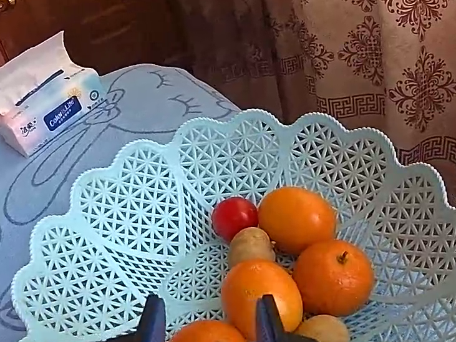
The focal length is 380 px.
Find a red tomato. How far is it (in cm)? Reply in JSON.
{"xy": [234, 218], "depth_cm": 22.1}
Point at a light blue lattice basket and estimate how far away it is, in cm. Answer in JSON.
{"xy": [111, 239], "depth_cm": 22.5}
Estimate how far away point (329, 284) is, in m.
0.166
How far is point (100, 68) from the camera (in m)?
1.318
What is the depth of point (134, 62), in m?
1.335
